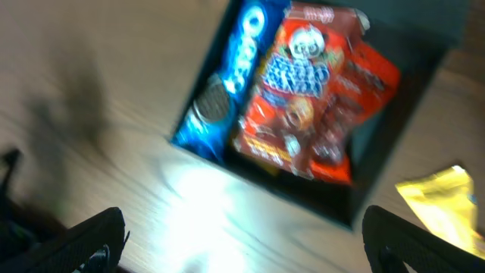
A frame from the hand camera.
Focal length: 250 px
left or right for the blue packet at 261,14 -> Right, that's it.
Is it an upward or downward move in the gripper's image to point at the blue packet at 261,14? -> Up, toward the blue packet at 261,14.
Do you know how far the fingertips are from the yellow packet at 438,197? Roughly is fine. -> 28 centimeters away.
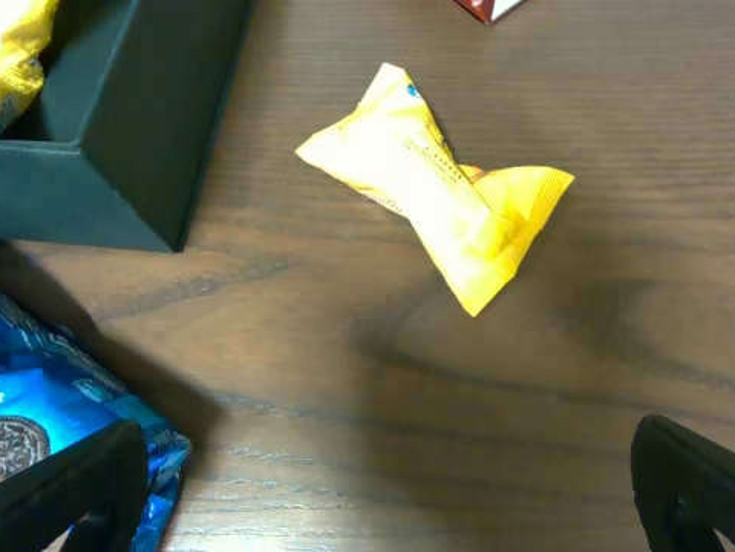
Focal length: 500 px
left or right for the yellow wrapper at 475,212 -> Right, that's it.
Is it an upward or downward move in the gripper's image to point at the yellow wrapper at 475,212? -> Up, toward the yellow wrapper at 475,212.
